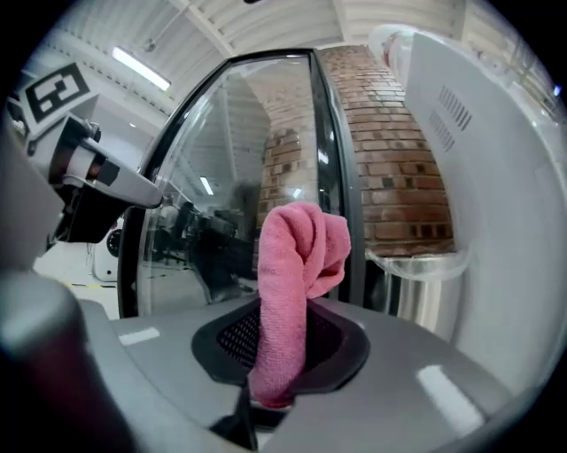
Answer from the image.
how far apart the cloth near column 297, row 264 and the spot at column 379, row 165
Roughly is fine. 0.56 m
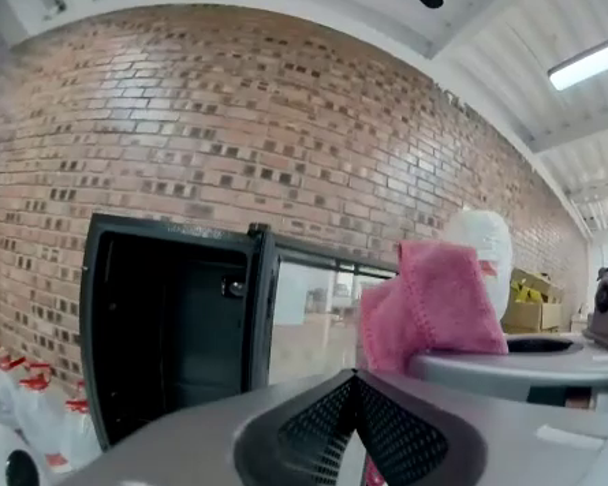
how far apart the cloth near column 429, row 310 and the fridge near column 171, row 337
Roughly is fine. 0.76 m
